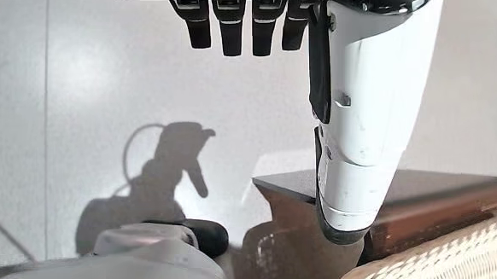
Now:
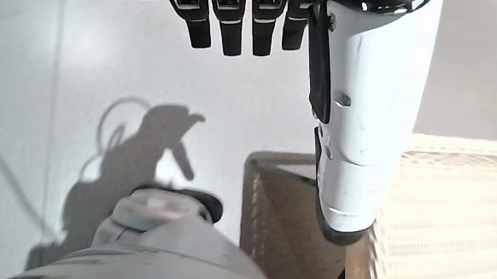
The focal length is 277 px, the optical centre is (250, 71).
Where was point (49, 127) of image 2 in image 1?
[44, 178]
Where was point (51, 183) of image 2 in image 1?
[52, 235]
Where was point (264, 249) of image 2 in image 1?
[277, 271]
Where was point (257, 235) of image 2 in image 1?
[267, 256]
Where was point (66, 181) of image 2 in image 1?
[65, 232]
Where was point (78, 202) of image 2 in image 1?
[81, 250]
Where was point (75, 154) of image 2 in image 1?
[72, 201]
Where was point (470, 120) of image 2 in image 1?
[466, 106]
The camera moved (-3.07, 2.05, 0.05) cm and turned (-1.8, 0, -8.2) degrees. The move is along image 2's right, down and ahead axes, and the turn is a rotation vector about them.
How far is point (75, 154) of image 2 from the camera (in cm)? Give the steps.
Same point in image 1: (72, 201)
Lens distortion: small
With the camera's turn undone = (72, 201) rotated by (1.8, 0, 8.2) degrees = (58, 164)
Parallax in x = 58 - 75 = -17 px
Pixels from centre = 58 - 250 = -192 px
Depth = (focal length · move right - pixels from centre · move ahead) / parallax = (277 · (-3.07) - (-192) · 0.05) / (-17) = (-850.39 - (-9.6)) / (-17) = -840.79 / (-17) = 49.5 cm
